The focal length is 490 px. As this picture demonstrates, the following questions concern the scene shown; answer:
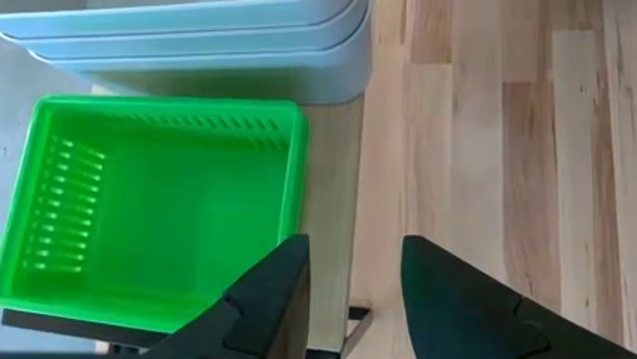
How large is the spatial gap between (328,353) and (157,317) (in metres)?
0.086

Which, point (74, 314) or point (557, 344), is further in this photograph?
point (74, 314)

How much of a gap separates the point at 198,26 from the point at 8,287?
172 mm

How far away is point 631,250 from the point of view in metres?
0.384

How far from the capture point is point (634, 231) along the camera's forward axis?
0.387 m

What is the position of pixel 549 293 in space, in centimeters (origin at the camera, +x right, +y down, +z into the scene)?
(18.7, 9.2, 38.9)

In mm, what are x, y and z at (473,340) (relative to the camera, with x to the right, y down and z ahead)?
(22, 23, 70)

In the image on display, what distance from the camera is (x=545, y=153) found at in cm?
41.6

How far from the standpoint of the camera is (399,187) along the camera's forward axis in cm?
43.5

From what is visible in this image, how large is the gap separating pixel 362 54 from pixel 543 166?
236mm

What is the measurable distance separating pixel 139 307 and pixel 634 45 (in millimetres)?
449

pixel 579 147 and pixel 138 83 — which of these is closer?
pixel 138 83

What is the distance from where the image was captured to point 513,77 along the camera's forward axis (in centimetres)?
43.8

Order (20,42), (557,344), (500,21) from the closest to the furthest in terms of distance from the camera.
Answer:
1. (557,344)
2. (20,42)
3. (500,21)

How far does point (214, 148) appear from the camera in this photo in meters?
0.306

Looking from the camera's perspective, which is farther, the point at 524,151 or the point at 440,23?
the point at 440,23

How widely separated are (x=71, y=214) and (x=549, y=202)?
1.187ft

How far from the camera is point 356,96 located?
0.988 ft

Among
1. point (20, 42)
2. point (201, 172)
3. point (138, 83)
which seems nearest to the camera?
point (20, 42)

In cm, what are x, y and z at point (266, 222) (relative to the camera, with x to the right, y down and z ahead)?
(-3.1, 2.6, 29.2)

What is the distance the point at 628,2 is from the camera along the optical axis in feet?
1.416

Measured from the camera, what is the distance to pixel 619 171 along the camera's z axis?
40.0 cm

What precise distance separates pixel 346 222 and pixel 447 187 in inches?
6.71
